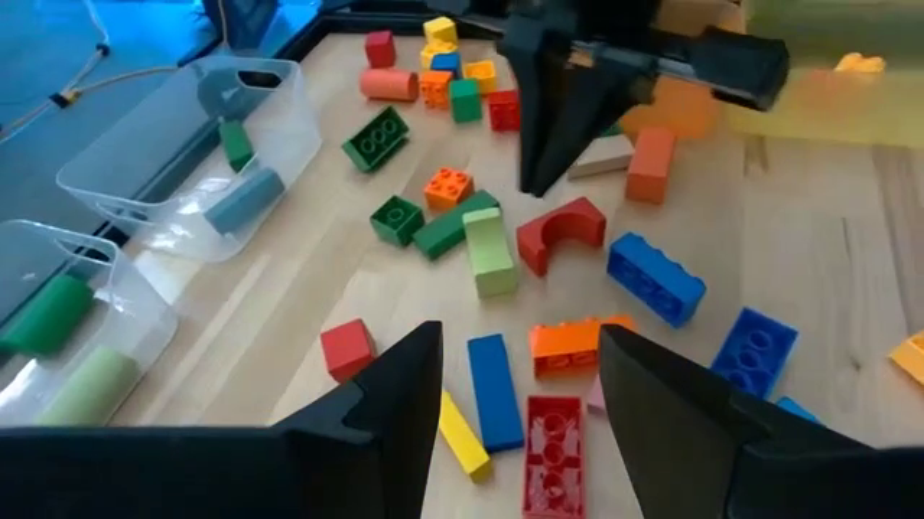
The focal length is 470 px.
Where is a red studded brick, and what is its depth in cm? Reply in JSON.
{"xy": [550, 450], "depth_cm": 25.8}
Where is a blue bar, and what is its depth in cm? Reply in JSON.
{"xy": [493, 389], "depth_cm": 29.1}
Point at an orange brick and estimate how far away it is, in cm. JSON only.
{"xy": [568, 342], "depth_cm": 28.4}
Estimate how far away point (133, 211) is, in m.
0.362
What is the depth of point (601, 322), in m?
0.288
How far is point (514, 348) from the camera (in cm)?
32.1
